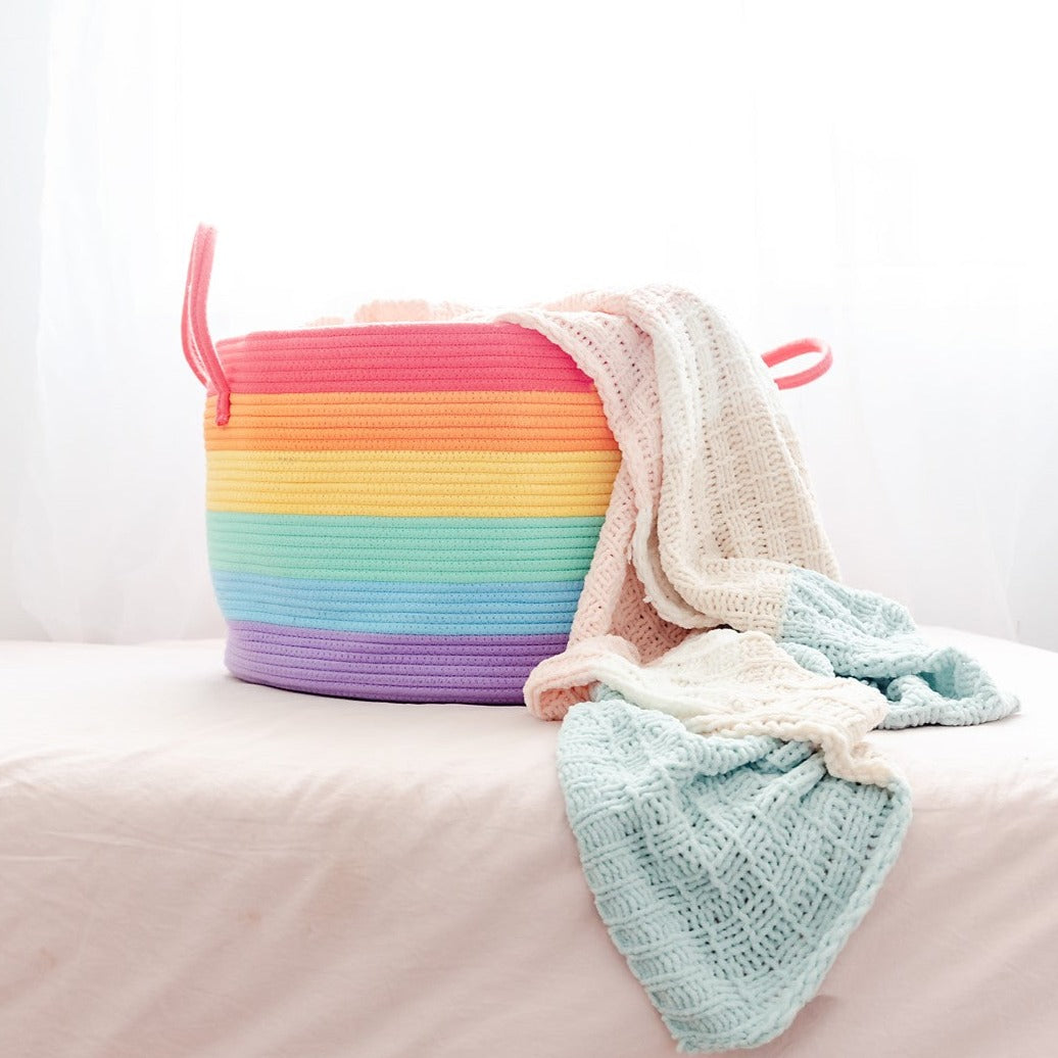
The distance between the lens and the cream knit blanket at 724,668 is one hundred sixty-seven centimetres.
The rainbow rope basket at 399,501 sits one hundred seventy-four centimetres from the camera.
